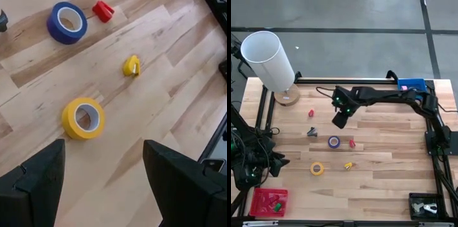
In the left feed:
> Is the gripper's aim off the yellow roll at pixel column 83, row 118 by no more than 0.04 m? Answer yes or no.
no
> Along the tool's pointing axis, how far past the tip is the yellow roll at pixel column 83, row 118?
~0.215 m
